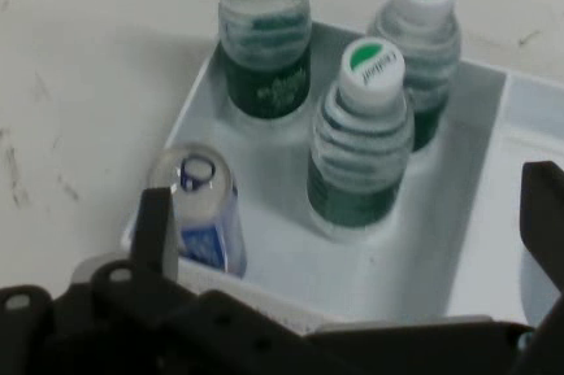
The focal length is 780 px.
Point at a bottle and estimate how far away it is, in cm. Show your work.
Position in the image: (264, 1)
Opposite edges: (220, 22), (309, 16)
Size in the image = sqrt((309 - 220)^2 + (22 - 16)^2) = 89 px
Physical size ≈ 5.6 cm
Depth = focal length * physical size / size in the image = 780 * 5.6 / 89 = 49.1 cm
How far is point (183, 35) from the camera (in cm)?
64.8
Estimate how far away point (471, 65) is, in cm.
52.4
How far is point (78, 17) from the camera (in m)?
0.665
